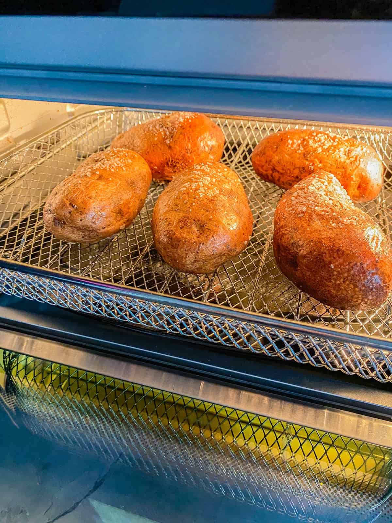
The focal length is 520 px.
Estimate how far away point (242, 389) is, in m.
0.41
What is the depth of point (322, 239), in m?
0.38
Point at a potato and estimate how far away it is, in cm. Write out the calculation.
Pixel: (318, 156)
Edges: (254, 150), (383, 172)
Size in pixels = sqrt((383 - 254)^2 + (172 - 150)^2) = 131 px
True size: about 12.0 cm
Distance from the camera = focal length * true size / size in pixels = 520 * 12.0 / 131 = 47.6 cm
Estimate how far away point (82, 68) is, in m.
0.29
